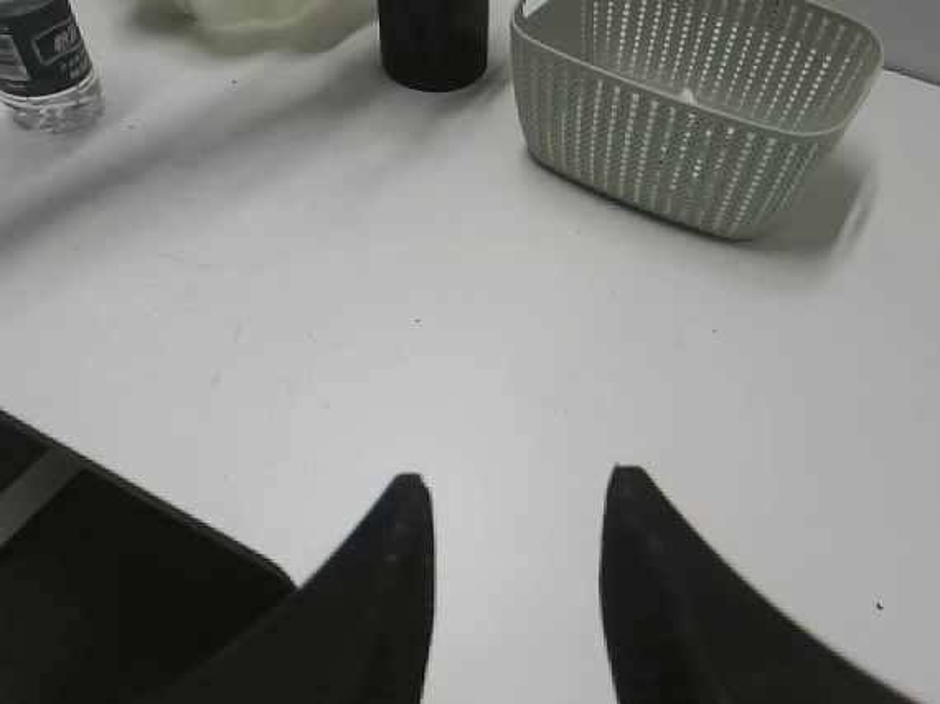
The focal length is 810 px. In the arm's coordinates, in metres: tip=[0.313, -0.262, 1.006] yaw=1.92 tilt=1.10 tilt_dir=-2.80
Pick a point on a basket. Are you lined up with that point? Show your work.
Basket: at (698, 111)
Where the gripper would land, going straight down: below the picture
Gap right in the picture ≈ 0.101 m
Gap up in the picture ≈ 0.313 m
Picture right, in the arm's axes = (cos(yaw), sin(yaw)) = (cos(1.92), sin(1.92)) = (-0.342, 0.940)
Picture up, in the arm's axes = (-sin(yaw), cos(yaw)) = (-0.940, -0.342)
Move = gap right × picture right + gap up × picture up = 0.101 × (-0.342, 0.940) + 0.313 × (-0.940, -0.342) = (-0.329, -0.012) m
New position = tip + move = (0.313, -0.262) + (-0.329, -0.012) = (-0.016, -0.274) m
Distance to move = √((-0.329)² + (-0.012)²) = 0.329 m
Lined up (within 0.02 m)? 0.329 ≥ 0.02, so no
